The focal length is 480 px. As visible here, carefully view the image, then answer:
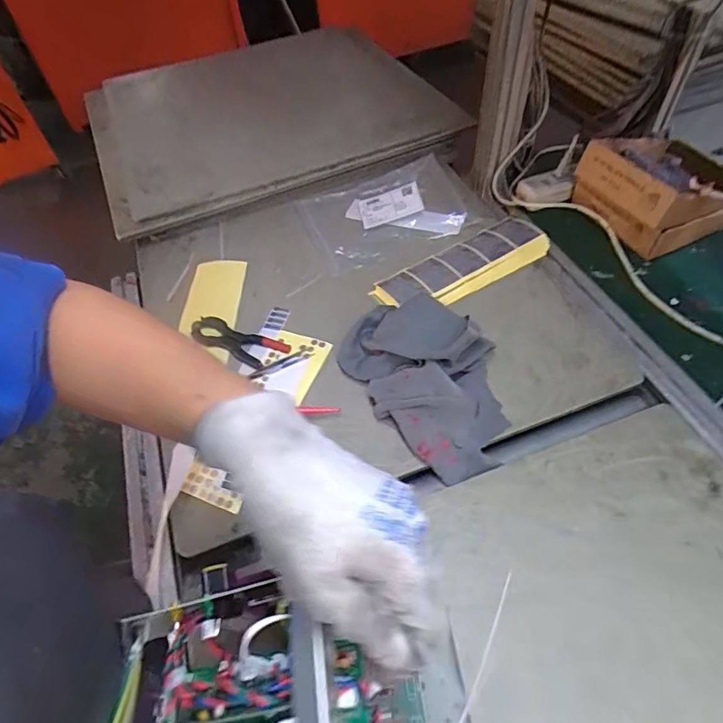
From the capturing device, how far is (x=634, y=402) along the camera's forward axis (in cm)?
60.7

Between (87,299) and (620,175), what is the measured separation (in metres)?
0.776

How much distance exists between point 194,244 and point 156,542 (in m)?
0.502

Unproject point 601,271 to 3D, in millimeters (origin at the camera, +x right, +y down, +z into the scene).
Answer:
(377, -141, 757)

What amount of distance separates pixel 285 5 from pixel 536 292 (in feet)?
6.429

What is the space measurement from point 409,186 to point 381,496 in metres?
0.702

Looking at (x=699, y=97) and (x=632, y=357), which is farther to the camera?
(x=699, y=97)

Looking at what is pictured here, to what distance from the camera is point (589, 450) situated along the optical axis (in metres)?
0.566

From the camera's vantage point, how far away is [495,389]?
2.022ft

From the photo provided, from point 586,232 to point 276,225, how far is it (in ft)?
1.706

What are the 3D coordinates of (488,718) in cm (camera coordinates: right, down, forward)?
(10.8, 30.2, 41.3)

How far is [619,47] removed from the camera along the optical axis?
57.76 inches

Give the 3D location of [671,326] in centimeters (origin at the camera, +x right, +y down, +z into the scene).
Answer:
(43.3, -4.8, 67.6)

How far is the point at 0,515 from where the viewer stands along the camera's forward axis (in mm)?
218

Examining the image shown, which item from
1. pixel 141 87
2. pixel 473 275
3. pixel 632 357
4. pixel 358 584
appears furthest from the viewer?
pixel 141 87

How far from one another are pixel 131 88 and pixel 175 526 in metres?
1.052

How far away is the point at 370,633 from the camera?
218mm

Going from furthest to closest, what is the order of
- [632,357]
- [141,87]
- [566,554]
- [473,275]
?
[141,87], [473,275], [632,357], [566,554]

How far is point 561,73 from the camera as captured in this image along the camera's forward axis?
121.3 cm

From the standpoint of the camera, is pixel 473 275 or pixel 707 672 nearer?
pixel 707 672

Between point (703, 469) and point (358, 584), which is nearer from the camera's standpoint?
point (358, 584)

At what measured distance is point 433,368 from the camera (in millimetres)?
594

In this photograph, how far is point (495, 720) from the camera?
0.412m
